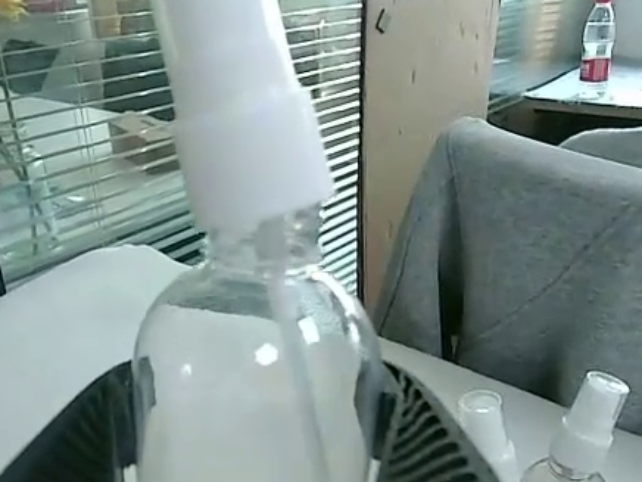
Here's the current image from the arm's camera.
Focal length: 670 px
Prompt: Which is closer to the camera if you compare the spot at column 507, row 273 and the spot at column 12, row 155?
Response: spot at column 507, row 273

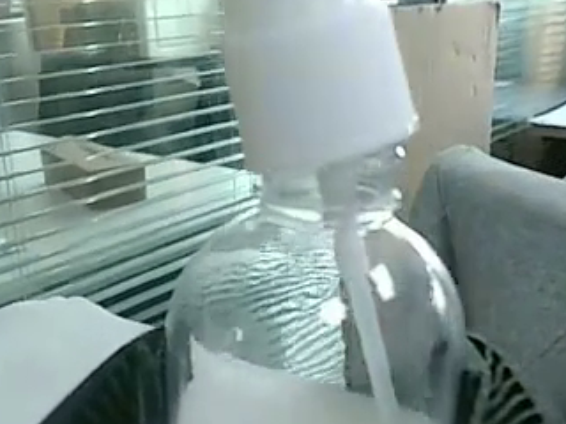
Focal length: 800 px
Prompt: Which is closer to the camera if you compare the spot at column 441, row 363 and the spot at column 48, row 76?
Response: spot at column 441, row 363

